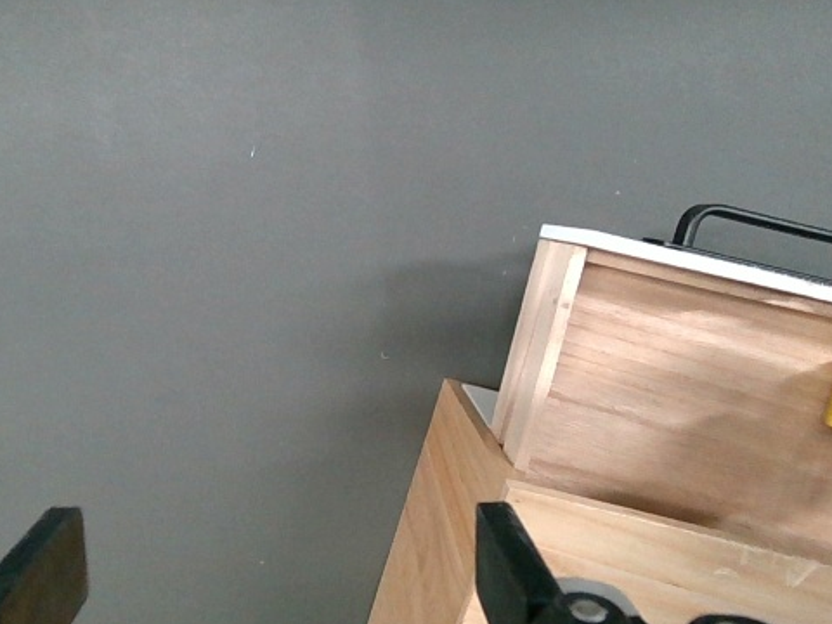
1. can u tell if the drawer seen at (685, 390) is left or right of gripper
right
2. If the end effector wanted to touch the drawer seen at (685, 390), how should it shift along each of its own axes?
259 millimetres right, then 30 millimetres down, then 298 millimetres forward
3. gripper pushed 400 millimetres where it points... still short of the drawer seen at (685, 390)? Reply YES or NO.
NO
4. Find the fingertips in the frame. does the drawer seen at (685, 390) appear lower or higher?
higher
